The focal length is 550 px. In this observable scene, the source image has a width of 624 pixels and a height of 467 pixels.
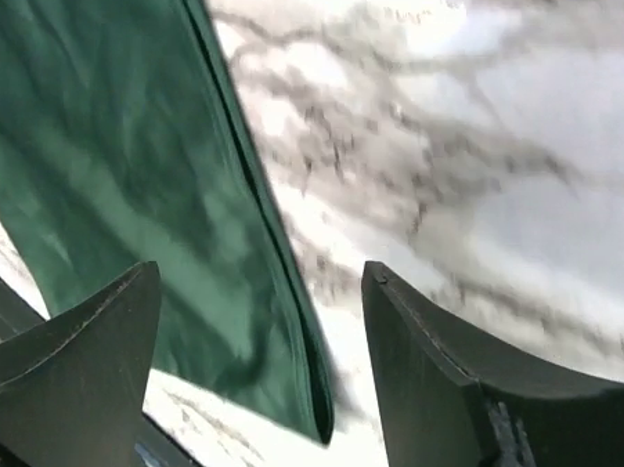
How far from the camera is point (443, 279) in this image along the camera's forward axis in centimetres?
17.8

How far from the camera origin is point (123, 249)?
0.289m

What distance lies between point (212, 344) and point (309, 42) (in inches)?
6.97

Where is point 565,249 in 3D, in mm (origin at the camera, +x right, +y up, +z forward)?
(67, -4, 149)

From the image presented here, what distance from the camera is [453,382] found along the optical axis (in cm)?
7.3

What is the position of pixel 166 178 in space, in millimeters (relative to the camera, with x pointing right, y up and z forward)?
(-64, 24, 234)

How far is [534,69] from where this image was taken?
12.7 cm

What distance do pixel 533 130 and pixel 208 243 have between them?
15.0 cm

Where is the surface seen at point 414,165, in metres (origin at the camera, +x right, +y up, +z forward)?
(0.030, 0.020, 0.160)

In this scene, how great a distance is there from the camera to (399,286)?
0.124 meters

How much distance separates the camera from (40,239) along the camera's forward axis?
34.0 cm

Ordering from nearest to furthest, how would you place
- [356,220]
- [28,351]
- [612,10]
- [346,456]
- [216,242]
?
[28,351]
[612,10]
[356,220]
[216,242]
[346,456]

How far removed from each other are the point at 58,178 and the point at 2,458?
253 mm

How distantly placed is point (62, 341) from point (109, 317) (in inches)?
0.62

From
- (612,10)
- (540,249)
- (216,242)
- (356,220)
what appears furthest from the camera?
(216,242)

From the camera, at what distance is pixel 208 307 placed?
268 millimetres

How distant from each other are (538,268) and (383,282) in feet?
0.184

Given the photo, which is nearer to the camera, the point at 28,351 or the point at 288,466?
the point at 28,351

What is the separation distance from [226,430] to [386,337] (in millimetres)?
261

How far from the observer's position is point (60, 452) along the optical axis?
0.082 m

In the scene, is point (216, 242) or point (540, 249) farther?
point (216, 242)

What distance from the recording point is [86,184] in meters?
0.276

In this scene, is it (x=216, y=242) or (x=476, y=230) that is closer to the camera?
(x=476, y=230)
